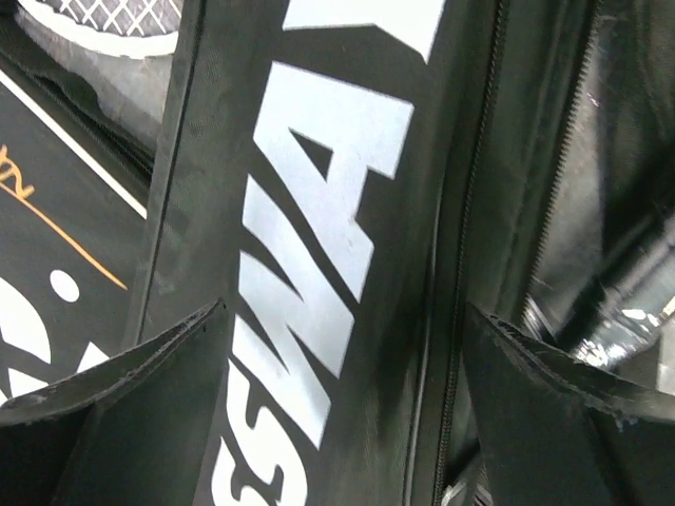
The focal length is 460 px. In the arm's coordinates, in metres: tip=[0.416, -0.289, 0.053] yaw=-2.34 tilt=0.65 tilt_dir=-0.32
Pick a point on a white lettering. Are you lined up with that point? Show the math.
White lettering: at (416, 31)
Going straight down, the gripper lands at: (344, 311)
Offset right in the picture: about 0.023 m
Offset up in the picture: about 0.080 m
Picture right, in the arm's axes = (cos(yaw), sin(yaw)) = (cos(-2.34), sin(-2.34)) = (-0.696, -0.718)
Picture up, in the arm's axes = (-sin(yaw), cos(yaw)) = (0.718, -0.696)
Move = offset right * picture right + offset up * picture up = 0.023 * (-0.696, -0.718) + 0.080 * (0.718, -0.696) = (0.041, -0.072) m
Target = tip + move = (0.416, -0.289) + (0.041, -0.072) = (0.457, -0.361) m
Length of the move = sqrt(0.041^2 + (-0.072)^2) = 0.083 m
Lined up (within 0.02 m)? 0.083 >= 0.02, so no
